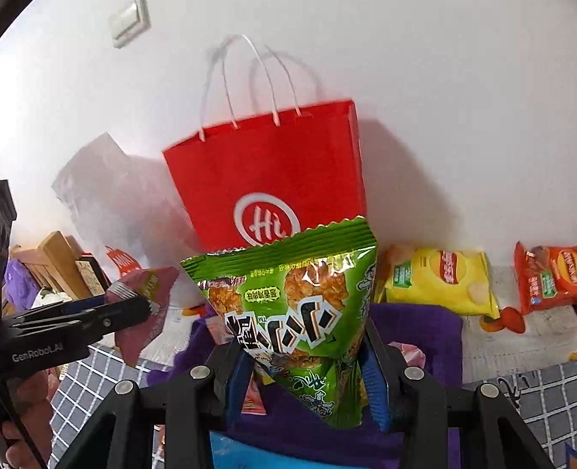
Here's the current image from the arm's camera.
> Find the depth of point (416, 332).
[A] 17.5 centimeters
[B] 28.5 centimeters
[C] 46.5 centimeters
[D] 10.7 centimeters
[B]
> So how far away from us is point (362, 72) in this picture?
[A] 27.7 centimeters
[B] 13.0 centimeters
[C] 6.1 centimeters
[A]
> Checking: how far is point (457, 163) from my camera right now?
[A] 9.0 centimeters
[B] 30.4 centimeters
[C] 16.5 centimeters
[B]
